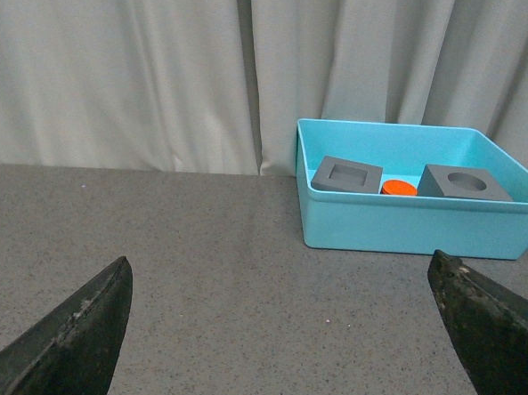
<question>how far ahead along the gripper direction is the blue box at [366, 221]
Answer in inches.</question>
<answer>12.2 inches</answer>
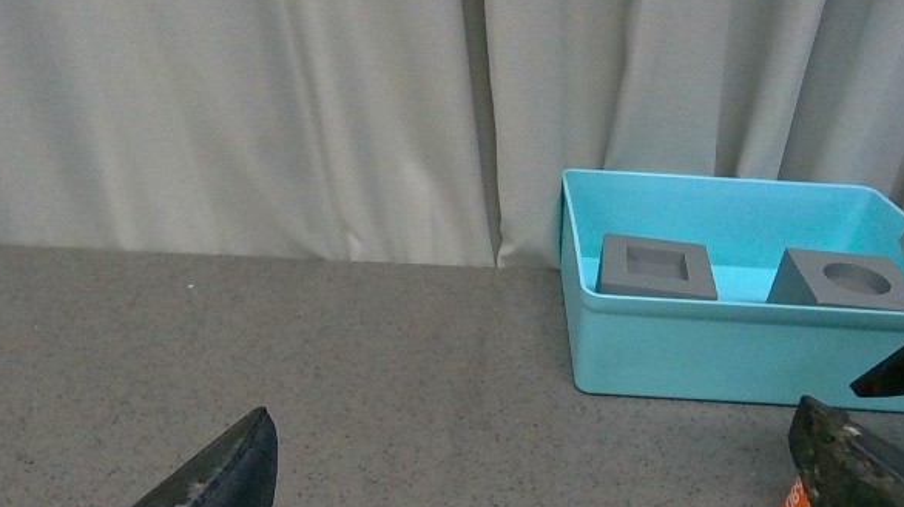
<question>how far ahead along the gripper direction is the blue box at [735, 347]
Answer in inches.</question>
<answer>12.0 inches</answer>
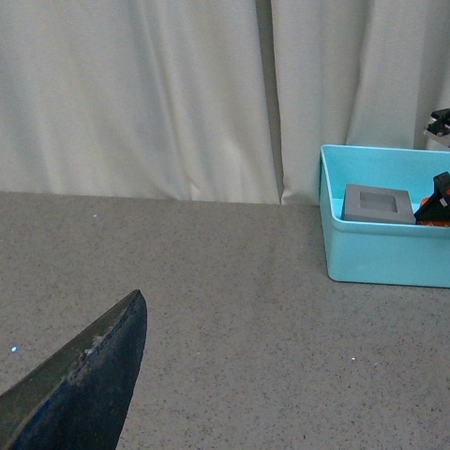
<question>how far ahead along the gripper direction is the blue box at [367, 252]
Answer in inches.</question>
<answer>12.3 inches</answer>
